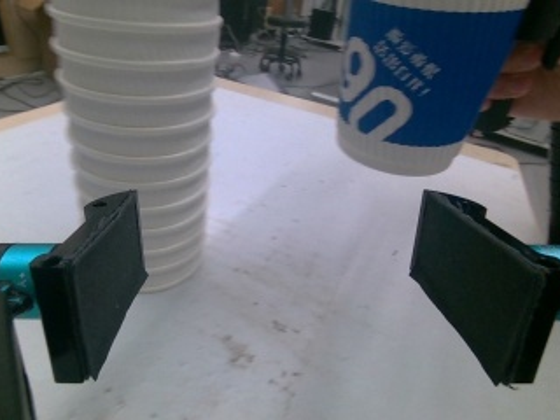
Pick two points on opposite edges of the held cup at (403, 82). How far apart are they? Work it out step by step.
Real size ≈ 5.8 cm
Edges: (342, 77), (488, 90)
Size in the image = √((488 − 342)² + (90 − 77)²) = 147 px
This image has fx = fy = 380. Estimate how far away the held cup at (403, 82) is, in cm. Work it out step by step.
Distance = focal length × real size ÷ size in the image = 380 × 5.8 ÷ 147 = 15.0 cm
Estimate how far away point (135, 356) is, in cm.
19.4
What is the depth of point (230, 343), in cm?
20.7
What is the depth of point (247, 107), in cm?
53.6
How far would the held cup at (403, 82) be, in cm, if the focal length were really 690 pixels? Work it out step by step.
Distance = focal length × real size ÷ size in the image = 690 × 5.8 ÷ 147 = 27.2 cm
